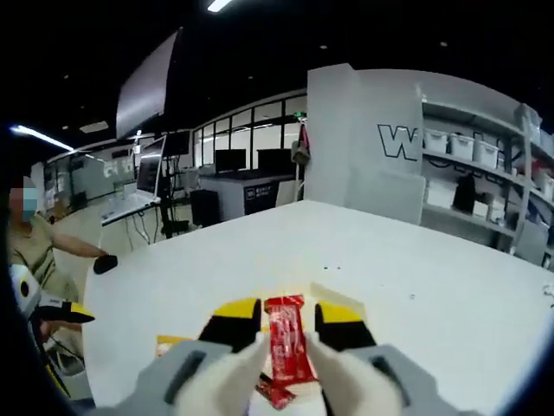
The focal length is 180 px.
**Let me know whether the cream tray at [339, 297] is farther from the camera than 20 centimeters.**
Yep.

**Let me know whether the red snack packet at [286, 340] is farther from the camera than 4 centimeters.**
Yep.

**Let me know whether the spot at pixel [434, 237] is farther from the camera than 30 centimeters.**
Yep.

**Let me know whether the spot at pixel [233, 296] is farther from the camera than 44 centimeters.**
Nope.

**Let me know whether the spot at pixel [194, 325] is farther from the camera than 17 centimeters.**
Yep.

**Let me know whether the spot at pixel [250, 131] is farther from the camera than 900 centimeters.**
Nope.

